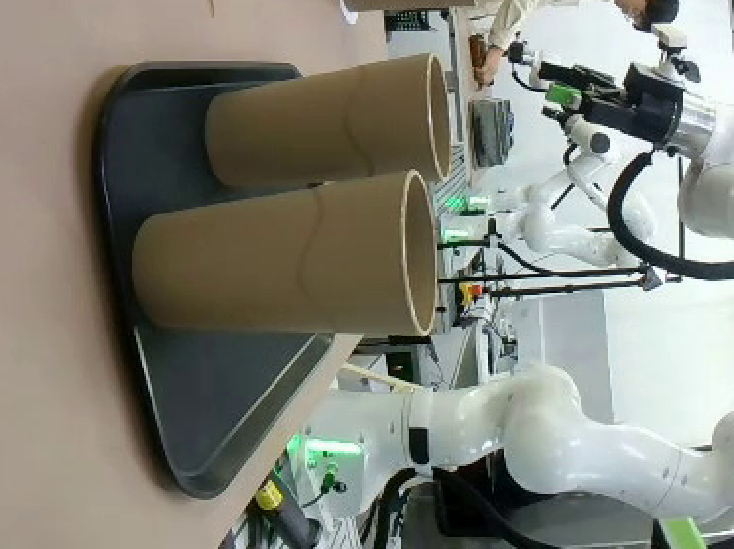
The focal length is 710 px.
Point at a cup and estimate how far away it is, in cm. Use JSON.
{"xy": [331, 258], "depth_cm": 33.5}
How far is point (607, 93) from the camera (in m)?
0.79
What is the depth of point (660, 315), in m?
3.81
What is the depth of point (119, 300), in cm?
34.6
